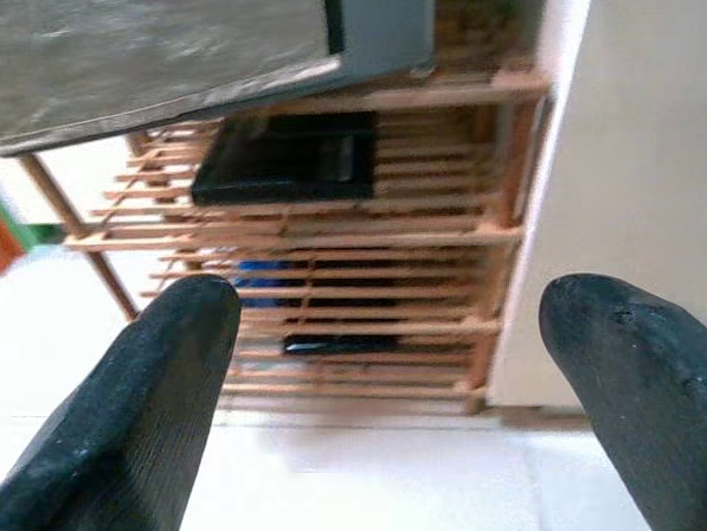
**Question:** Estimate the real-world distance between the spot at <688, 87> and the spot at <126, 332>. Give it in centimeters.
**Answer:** 47.0 cm.

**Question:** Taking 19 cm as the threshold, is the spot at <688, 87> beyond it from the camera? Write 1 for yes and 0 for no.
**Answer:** 1

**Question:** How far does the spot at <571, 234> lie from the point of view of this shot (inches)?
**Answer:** 20.4 in.

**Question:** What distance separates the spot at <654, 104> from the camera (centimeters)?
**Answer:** 40.3 cm.

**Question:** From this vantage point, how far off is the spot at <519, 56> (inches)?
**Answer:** 19.1 in.

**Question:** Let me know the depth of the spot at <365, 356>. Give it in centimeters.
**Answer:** 90.0 cm.

